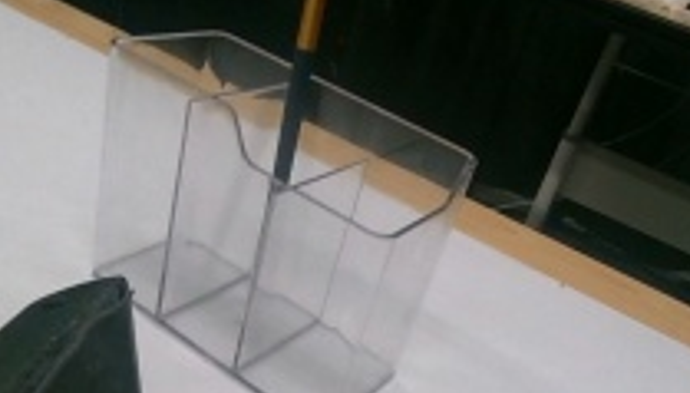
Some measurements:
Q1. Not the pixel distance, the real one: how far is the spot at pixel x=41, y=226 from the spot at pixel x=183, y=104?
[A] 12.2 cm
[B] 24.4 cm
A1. A

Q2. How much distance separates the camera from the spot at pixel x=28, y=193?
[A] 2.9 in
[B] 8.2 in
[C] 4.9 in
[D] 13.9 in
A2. D

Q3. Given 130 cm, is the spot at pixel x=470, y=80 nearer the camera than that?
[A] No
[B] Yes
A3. A

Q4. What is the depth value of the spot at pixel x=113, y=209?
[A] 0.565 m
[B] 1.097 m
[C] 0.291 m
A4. C

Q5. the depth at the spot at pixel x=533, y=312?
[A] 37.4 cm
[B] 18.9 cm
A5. A

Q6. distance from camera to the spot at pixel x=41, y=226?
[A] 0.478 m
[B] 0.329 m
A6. B

